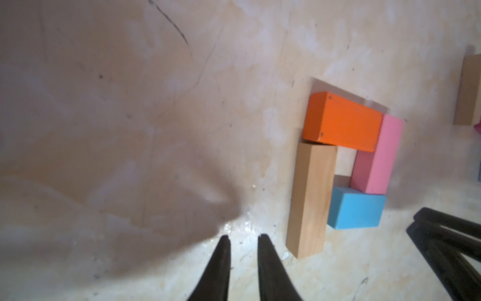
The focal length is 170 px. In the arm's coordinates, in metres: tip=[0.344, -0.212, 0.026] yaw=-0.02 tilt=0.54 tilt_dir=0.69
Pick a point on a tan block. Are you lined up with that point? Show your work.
Tan block: pixel (311, 198)
Where the gripper would land: (233, 230)
Offset right in the picture ≈ 0.050 m
Offset up in the picture ≈ 0.017 m
Picture right, in the arm's axes = (cos(yaw), sin(yaw)) = (cos(-0.02), sin(-0.02)) = (1.000, -0.020)
Picture up, in the arm's axes = (-sin(yaw), cos(yaw)) = (0.020, 1.000)
Move = offset right × picture right + offset up × picture up = 0.050 × (1.000, -0.020) + 0.017 × (0.020, 1.000) = (0.050, 0.016) m
Target = tip + move = (0.344, -0.212) + (0.050, 0.016) = (0.394, -0.196) m
Length of the move = √(0.050² + 0.016²) = 0.052 m
Lined up (within 0.02 m)? 0.052 ≥ 0.02, so no
